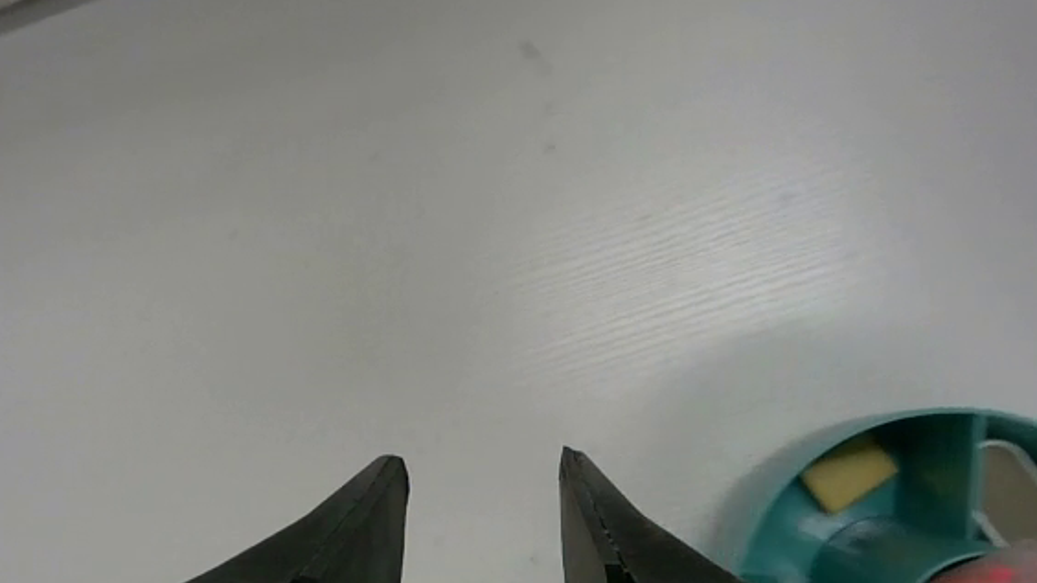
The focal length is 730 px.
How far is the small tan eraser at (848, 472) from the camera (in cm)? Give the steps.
Physical size ≈ 3.4 cm
Edge pixels: (815, 496), (882, 449)
Apparent size = sqrt((882 - 815)^2 + (496 - 449)^2) = 82 px
Depth = focal length * physical size / apparent size = 730 * 3.4 / 82 = 30.3 cm
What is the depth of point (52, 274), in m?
0.406
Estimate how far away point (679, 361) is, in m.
0.348
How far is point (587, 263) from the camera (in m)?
0.359
